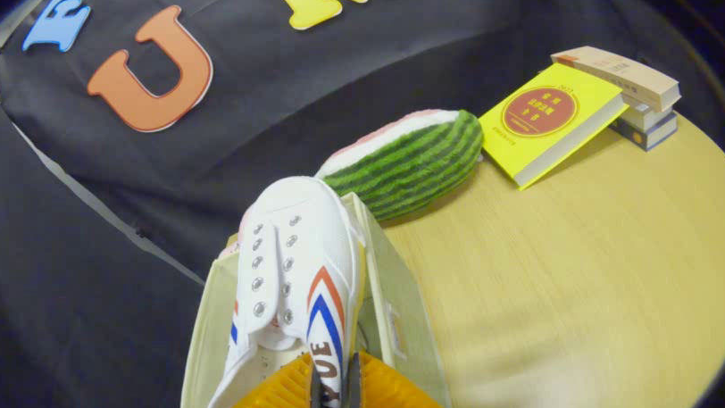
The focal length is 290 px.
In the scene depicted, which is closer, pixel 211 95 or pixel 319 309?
pixel 319 309

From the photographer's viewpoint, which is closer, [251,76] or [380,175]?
[380,175]

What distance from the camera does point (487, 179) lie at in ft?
1.430

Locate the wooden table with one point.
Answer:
[582, 287]

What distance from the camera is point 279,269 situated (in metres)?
0.154

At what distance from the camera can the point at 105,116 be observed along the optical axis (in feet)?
1.579

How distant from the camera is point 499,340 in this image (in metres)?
0.241

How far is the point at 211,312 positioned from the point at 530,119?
53.6 centimetres

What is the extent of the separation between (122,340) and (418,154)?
89.2 centimetres

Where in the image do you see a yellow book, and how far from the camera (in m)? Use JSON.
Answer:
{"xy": [549, 122], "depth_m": 0.357}

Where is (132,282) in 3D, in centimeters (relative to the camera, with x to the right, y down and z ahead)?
(-67.0, 24.4, 61.0)

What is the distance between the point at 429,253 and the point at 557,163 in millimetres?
256

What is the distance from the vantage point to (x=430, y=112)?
0.415m

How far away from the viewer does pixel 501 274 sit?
0.994 feet

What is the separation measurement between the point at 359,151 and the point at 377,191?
0.067m

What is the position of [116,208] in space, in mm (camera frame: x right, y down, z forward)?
(-754, -14, 648)

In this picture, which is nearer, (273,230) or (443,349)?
(273,230)

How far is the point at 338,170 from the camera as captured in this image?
1.284ft

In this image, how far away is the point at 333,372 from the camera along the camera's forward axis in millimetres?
107

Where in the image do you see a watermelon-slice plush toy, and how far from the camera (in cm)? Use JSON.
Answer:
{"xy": [412, 157], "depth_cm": 36.9}
